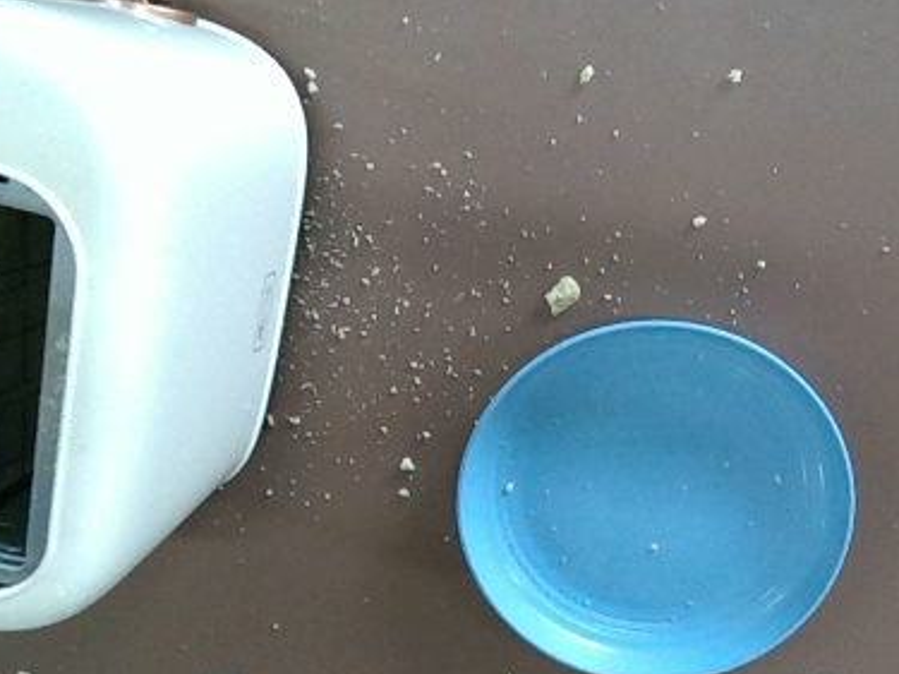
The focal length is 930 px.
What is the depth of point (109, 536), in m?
0.327
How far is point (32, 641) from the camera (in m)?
0.516
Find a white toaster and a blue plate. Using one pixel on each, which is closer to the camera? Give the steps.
White toaster: at (104, 154), depth ≈ 28.4 cm
Blue plate: at (658, 473), depth ≈ 47.5 cm
Comparison: 28.4 < 47.5
Closer to the camera: white toaster
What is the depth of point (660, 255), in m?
0.450
